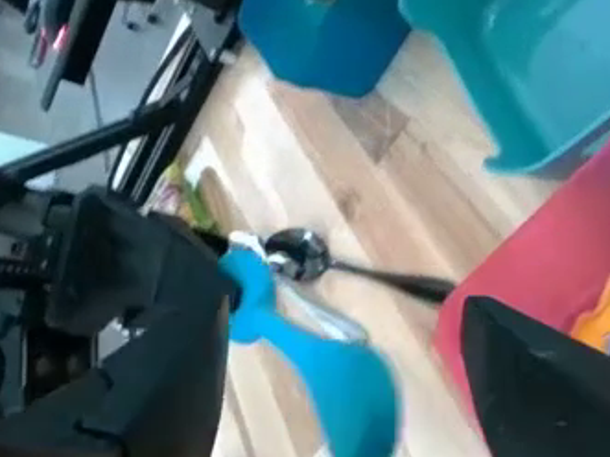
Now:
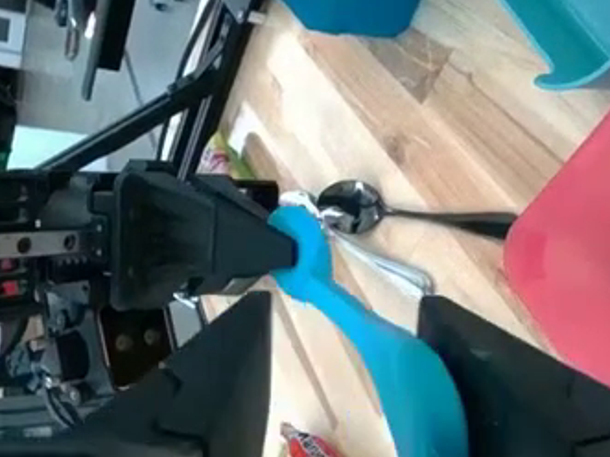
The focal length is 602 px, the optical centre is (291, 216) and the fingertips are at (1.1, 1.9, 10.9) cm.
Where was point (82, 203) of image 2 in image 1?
[35, 216]
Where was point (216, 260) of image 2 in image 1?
[160, 290]
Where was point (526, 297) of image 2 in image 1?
[453, 363]
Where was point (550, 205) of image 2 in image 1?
[488, 277]
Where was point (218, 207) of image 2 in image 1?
[170, 238]
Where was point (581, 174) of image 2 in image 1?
[518, 252]
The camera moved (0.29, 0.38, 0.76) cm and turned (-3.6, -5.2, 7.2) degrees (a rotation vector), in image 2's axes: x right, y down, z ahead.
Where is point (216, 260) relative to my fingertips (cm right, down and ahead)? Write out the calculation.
Match in image 1: (160, 290)
Lens distortion: small, but there's too little parallax to triangulate reliably
Depth by eye ≈ 24.7 cm
Right of the camera = (x - centre x) * depth / focal length = (216 - 291) * 24.7 / 602 = -3.1 cm
Down from the camera = (y - centre y) * depth / focal length = (260 - 216) * 24.7 / 602 = 1.8 cm
From the fingertips = (right, down, depth) - fingertips = (-3.1, 1.8, 24.7) - (1.1, 1.9, 10.9) = (-4.2, -0.1, 13.8) cm
Between the fingers? no
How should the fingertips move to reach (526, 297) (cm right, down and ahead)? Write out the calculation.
Match in image 1: (453, 363)
Lens distortion: small
Corrected for the turn = (453, 363) rotated by (3.6, 5.2, -7.2) degrees = (526, 302)
Disparity in y = 302 - 297 = 5 px, too small to triangulate
Depth by eye ≈ 23.2 cm
Right of the camera = (x - centre x) * depth / focal length = (526 - 291) * 23.2 / 602 = 9.1 cm
Down from the camera = (y - centre y) * depth / focal length = (297 - 216) * 23.2 / 602 = 3.1 cm
From the fingertips = (right, down, depth) - fingertips = (9.1, 3.1, 23.2) - (1.1, 1.9, 10.9) = (8.0, 1.2, 12.3) cm
Between the fingers? no
